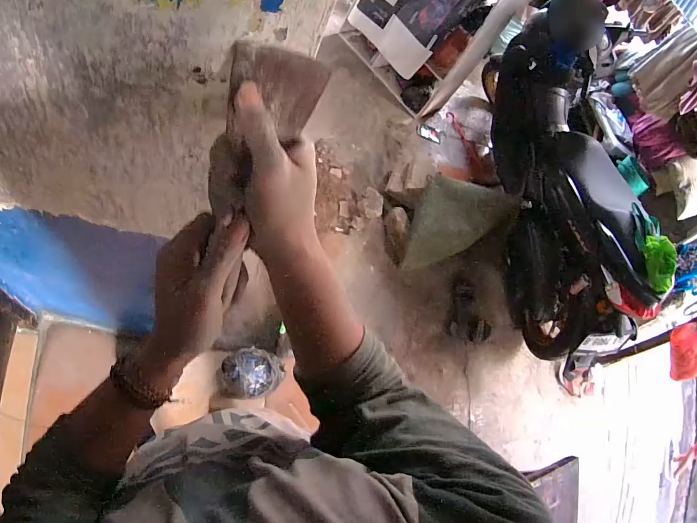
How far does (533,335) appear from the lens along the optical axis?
1.79 m

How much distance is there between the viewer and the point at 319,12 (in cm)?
22.4

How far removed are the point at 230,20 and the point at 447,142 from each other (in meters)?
1.95

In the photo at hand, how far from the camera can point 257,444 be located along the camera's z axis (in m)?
0.35

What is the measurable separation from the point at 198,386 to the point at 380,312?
2.373ft

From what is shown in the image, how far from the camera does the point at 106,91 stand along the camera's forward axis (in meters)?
0.27

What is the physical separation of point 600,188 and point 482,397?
0.96m

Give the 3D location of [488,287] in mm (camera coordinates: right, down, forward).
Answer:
(634, 128, 1756)

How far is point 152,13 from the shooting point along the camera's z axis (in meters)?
0.21

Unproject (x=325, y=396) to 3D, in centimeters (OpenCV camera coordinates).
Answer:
(-1.7, 12.4, 36.2)

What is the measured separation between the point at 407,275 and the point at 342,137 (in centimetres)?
67.2

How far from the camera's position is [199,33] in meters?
0.23

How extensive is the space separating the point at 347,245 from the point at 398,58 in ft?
3.36

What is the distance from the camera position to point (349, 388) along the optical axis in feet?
1.15

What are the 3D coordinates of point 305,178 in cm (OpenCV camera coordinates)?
(-2.8, -5.5, 26.7)

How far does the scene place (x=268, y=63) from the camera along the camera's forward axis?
25.1 centimetres

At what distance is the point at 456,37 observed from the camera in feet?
5.22

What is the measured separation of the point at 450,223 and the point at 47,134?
5.132 feet
